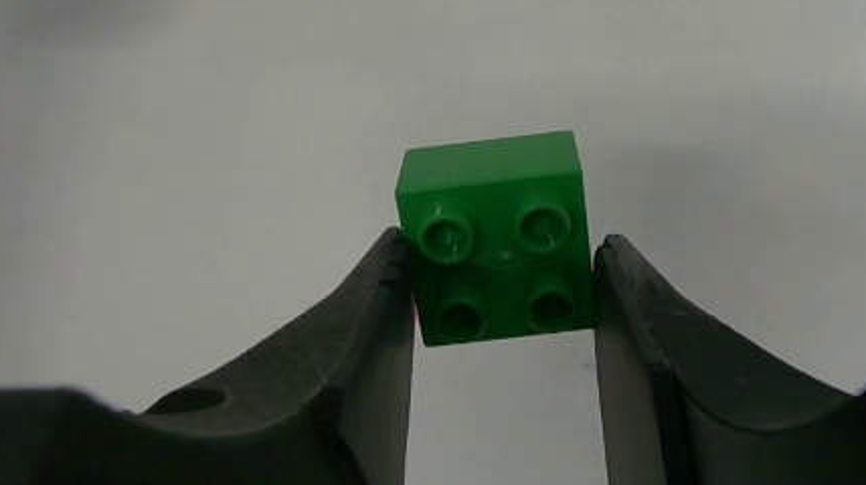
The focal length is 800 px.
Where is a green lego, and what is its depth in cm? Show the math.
Position in the image: (492, 211)
Opposite edges: (484, 142), (506, 335)
Size in the image = sqrt((506 - 484)**2 + (335 - 142)**2) = 194 px
Actual size ~ 3.4 cm
Depth = focal length * actual size / size in the image = 800 * 3.4 / 194 = 14.0 cm
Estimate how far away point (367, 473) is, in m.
0.089
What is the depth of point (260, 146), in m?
0.422
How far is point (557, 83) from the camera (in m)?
0.347
